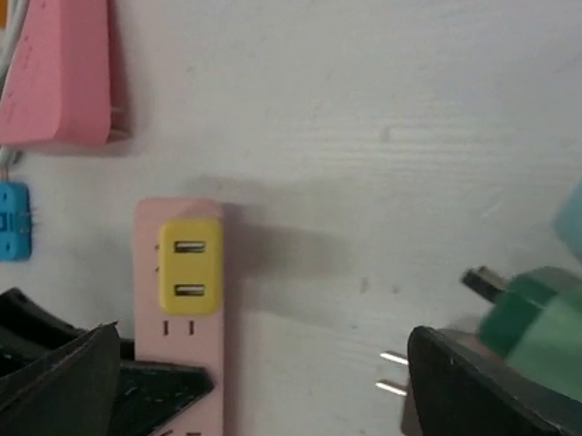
<question>Does nudging the green plug at [571, 339] on its left side, as the camera sees it, move it farther or closer, relative to the yellow USB plug at [190, 244]?</question>
<answer>farther</answer>
<question>If the camera rolled a half turn around its lens axis, which side of the image would the yellow USB plug at [190, 244] be on, right or left?</question>
<answer>right</answer>
